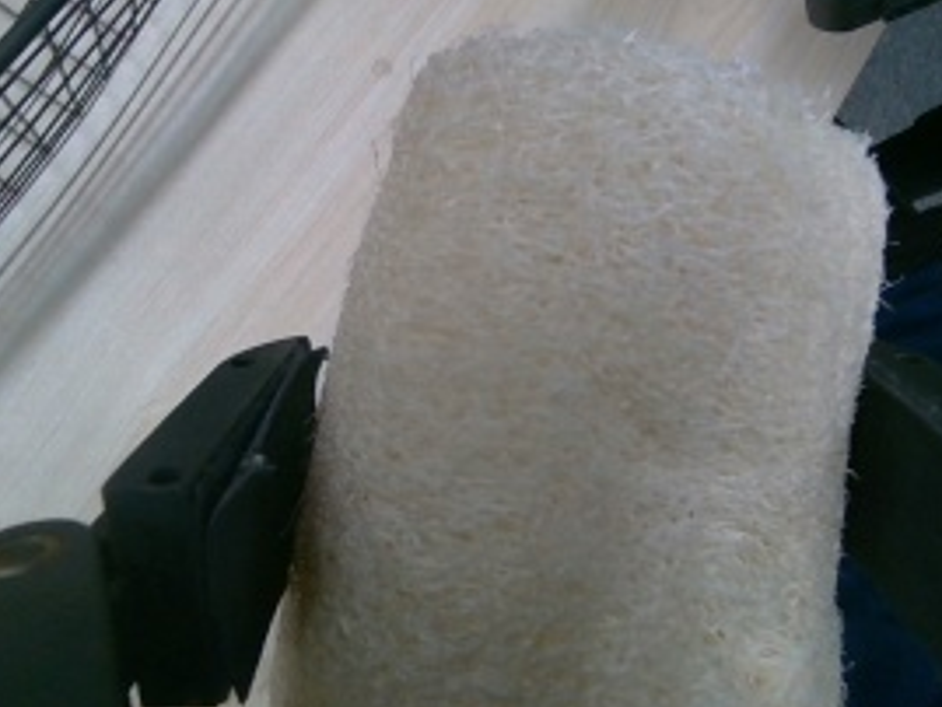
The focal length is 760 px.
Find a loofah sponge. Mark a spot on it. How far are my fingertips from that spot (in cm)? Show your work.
Where the fingertips would meet: pixel (559, 386), depth ≈ 11.4 cm
Loofah sponge: pixel (562, 589), depth ≈ 7.3 cm
Ahead = object depth − fingertip depth = 7.3 − 11.4 = -4.1 cm
Right of the fingertips ≈ -0.3 cm
Down from the fingertips ≈ 1.7 cm
Straight-line distance = √(ahead² + right² + down²) = √((-4.1)² + (-0.3)² + 1.7²) = 4.4 cm
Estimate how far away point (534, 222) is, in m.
0.075
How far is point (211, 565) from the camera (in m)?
0.066
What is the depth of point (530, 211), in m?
0.075
